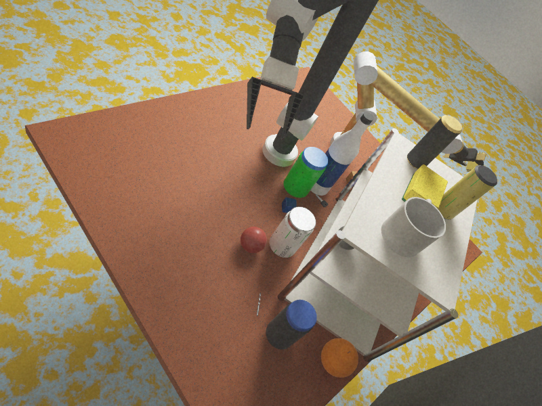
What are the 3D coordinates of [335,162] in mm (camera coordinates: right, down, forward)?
(180, -114, 1126)

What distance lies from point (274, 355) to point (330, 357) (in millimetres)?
123

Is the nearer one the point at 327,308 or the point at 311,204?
the point at 327,308

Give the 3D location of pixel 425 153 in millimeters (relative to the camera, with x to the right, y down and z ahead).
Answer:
(353, -114, 925)

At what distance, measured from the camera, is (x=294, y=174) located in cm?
114.4

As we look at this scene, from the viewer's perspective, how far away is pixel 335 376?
0.90 m

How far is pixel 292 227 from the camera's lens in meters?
0.96

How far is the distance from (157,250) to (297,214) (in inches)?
13.43

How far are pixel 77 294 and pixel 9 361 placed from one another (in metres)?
0.33

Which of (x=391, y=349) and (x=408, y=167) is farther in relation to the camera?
(x=408, y=167)

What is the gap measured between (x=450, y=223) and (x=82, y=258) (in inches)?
60.45

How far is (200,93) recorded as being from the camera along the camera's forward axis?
51.80 inches

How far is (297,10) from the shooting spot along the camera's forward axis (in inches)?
33.56

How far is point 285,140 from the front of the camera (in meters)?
1.19

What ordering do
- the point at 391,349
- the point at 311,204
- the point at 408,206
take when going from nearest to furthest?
the point at 408,206, the point at 391,349, the point at 311,204

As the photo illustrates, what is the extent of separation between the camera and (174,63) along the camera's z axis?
276.4 cm

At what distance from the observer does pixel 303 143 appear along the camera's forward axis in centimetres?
135.1

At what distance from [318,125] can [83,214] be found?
84.2 cm

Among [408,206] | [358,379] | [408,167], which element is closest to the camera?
[408,206]

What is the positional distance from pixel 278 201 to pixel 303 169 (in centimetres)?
12.6

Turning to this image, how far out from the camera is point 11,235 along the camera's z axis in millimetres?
1739

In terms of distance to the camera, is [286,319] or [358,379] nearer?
[286,319]

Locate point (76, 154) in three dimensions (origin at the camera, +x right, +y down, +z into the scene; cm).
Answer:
(-49.0, -12.2, 101.9)
